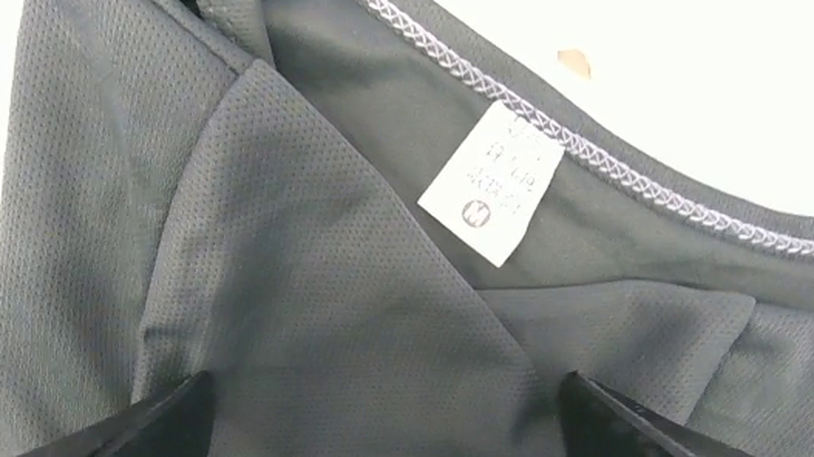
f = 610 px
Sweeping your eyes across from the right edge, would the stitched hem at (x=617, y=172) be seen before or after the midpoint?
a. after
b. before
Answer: b. before
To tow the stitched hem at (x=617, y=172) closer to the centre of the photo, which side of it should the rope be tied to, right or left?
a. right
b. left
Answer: b. left
